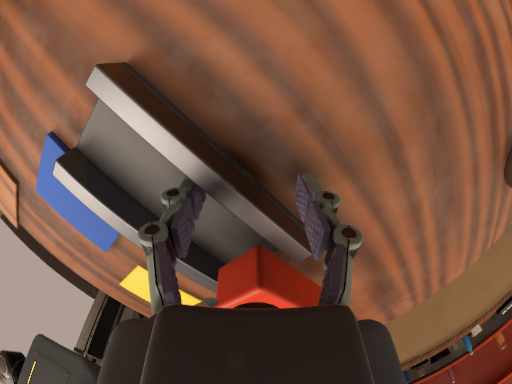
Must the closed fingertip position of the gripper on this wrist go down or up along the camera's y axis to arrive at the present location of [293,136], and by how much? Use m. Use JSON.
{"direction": "up", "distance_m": 0.043}

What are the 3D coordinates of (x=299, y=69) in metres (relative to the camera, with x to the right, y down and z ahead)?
(0.029, -0.081, 0.124)

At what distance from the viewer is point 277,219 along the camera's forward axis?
149 millimetres

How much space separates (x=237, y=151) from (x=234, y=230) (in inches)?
2.69

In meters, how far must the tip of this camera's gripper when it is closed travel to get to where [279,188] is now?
0.04

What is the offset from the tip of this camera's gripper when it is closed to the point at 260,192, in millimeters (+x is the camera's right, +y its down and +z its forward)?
(7, -3, 16)

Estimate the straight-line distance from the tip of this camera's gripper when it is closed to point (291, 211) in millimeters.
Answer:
58

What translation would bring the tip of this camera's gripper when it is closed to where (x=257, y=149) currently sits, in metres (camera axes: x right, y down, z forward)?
(0.005, -0.034, 0.015)

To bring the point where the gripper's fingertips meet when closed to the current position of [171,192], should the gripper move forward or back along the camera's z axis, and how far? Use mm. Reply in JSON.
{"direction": "back", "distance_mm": 22}

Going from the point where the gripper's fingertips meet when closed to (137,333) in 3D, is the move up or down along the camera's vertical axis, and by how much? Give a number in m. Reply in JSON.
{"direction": "down", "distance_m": 0.031}

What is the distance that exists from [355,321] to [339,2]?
0.17m

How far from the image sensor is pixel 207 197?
164 mm

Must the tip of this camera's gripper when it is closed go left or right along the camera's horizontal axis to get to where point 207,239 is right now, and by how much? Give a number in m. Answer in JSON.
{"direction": "left", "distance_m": 0.040}

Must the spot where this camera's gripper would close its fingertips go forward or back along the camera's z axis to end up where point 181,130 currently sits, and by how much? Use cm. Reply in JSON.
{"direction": "back", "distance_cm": 2.1}

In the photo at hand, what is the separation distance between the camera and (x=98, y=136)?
0.435 feet

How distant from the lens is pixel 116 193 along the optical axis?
0.15 metres

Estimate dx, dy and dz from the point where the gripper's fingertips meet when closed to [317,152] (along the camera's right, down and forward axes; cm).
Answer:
(5.0, -3.3, 1.7)

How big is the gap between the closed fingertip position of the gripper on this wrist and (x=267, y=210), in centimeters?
1.5

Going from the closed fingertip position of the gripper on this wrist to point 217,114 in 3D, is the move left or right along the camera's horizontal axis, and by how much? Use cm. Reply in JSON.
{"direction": "left", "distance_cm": 2.3}

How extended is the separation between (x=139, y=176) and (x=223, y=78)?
9.7 centimetres
